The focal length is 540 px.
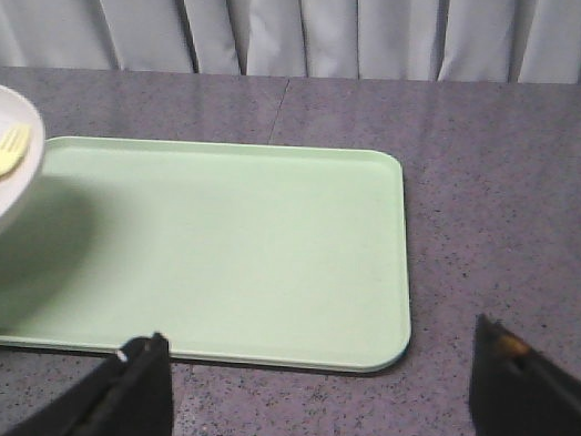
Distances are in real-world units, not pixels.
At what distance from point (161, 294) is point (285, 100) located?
344mm

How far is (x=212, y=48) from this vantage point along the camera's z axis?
2.402 feet

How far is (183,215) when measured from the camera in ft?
1.575

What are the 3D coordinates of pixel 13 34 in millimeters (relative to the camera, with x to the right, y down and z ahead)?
(-374, -248, 761)

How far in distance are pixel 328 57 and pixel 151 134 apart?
0.845 ft

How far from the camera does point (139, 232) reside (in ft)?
1.522

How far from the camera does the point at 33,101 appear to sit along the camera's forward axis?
685 mm

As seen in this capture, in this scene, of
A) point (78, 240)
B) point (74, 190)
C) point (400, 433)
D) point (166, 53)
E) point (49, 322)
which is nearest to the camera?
point (400, 433)

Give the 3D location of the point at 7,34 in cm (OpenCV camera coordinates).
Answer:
(-38.4, -24.8, 76.2)

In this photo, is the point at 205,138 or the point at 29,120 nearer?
the point at 29,120

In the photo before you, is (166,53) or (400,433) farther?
(166,53)

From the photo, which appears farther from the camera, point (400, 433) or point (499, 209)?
point (499, 209)

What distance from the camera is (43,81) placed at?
2.408 ft

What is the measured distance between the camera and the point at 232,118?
63.9cm

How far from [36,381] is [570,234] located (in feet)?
1.375

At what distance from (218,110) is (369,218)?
0.270 m

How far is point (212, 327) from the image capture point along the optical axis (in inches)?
15.03

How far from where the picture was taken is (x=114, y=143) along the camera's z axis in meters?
0.573

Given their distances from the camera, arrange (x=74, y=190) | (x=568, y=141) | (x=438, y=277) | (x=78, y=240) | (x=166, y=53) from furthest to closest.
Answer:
(x=166, y=53)
(x=568, y=141)
(x=74, y=190)
(x=78, y=240)
(x=438, y=277)

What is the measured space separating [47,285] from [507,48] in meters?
0.576

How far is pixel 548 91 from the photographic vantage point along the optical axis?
0.670m

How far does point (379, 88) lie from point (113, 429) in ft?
2.136

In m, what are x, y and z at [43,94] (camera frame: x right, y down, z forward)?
(-0.308, -0.154, 0.700)
